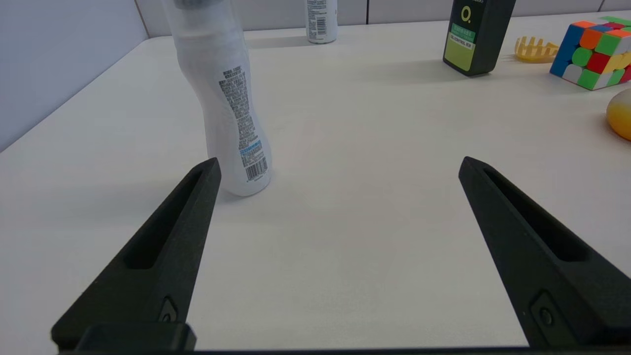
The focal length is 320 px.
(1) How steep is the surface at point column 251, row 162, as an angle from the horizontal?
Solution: 88°
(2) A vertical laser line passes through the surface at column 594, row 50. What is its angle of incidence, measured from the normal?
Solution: 87°
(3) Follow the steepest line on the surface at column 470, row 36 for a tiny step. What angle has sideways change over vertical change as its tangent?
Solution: 0°
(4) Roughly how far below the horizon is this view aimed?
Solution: 40°
